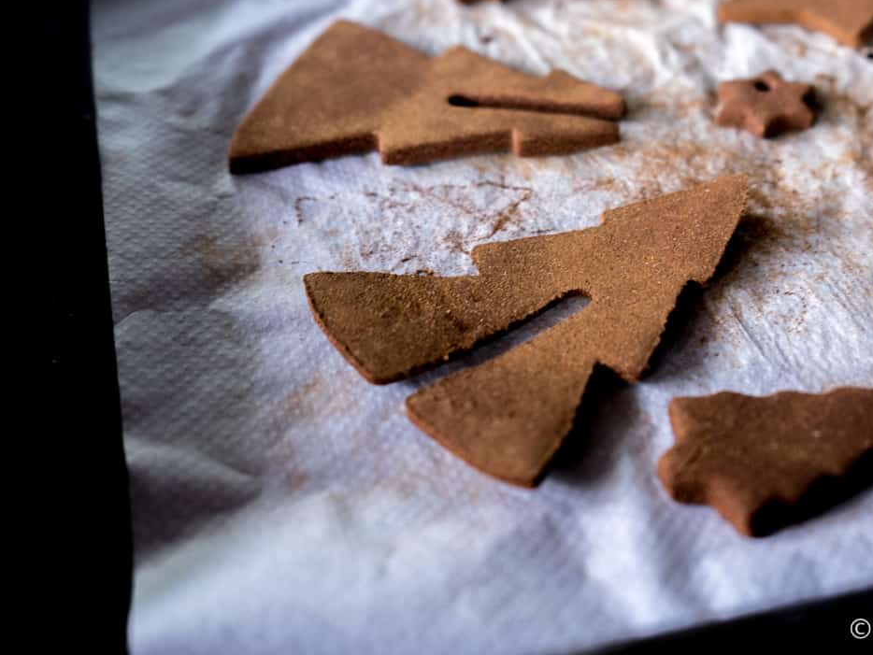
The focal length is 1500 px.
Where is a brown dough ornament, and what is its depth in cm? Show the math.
Pixel: (512, 291)
Edge pixels: (375, 381), (738, 220)
Span in the image = √((738 - 375)² + (381 - 220)²) = 397 px
Actual span ≈ 7.5 cm
Distance = focal length · actual span / span in the image = 1500 · 7.5 / 397 = 28.3 cm
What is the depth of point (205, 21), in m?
0.368
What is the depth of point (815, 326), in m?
0.286
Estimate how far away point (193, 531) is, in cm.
25.6
